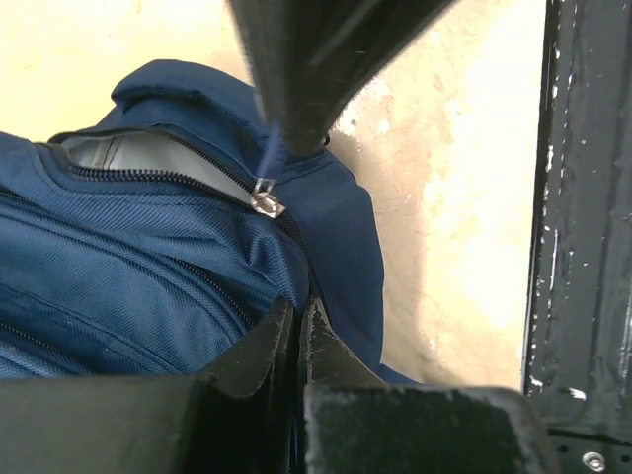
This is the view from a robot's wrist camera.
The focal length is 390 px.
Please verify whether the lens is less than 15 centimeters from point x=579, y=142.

no

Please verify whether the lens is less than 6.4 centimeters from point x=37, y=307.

no

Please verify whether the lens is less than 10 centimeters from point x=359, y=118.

no

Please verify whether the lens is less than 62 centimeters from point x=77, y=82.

yes

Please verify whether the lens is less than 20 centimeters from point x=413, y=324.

no

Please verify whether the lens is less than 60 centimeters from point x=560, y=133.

yes

